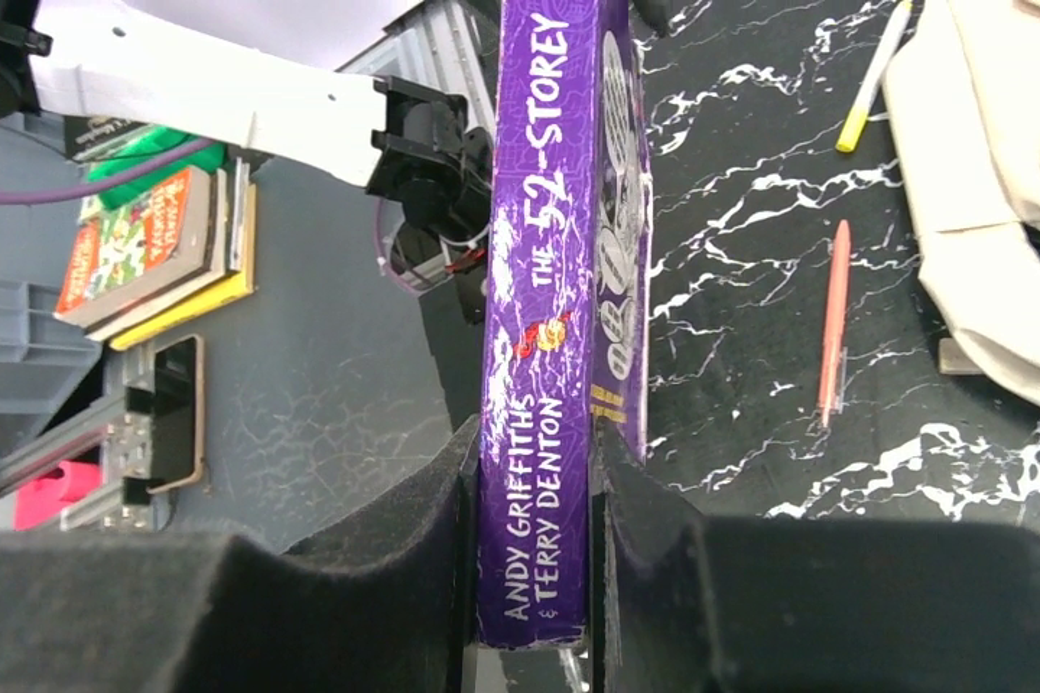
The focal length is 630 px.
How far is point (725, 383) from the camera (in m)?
0.442
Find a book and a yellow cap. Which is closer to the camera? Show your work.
Book: at (143, 241), depth ≈ 69.1 cm
Yellow cap: at (852, 126), depth ≈ 44.8 cm
Comparison: 44.8 < 69.1
Closer to the camera: yellow cap
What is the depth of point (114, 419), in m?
0.716
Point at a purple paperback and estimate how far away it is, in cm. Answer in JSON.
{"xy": [564, 389], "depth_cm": 11.5}
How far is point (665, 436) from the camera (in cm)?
44.9
